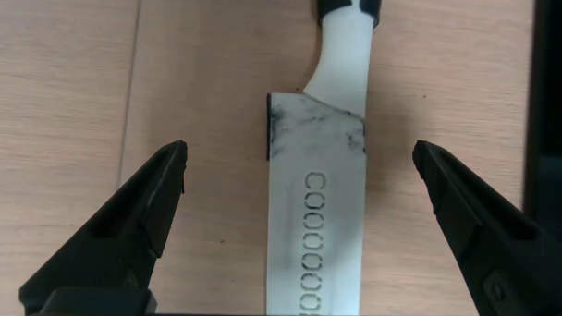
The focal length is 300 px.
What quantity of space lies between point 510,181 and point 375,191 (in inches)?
3.14

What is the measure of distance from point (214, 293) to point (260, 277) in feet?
0.083

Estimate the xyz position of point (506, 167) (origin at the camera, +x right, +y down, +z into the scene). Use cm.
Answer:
(13.0, 0.6, 17.2)

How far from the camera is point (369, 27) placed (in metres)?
0.153

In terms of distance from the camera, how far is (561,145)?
0.536 ft

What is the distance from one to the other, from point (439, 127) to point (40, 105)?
0.222 m

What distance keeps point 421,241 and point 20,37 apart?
0.248 meters

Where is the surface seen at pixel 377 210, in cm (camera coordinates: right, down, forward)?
(5.3, 2.9, 16.7)

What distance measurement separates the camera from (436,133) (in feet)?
0.563

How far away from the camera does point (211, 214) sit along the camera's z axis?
0.531 ft

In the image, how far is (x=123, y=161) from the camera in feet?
0.530

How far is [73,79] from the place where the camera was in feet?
0.534

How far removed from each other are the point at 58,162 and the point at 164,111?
0.062m

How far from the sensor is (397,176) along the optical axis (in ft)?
0.553

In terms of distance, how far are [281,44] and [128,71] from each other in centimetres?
8.7

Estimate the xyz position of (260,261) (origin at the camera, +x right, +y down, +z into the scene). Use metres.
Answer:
(-0.011, 0.056, 0.161)

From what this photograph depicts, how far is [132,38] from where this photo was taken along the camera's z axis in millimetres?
166

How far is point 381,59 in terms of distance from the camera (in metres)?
0.172
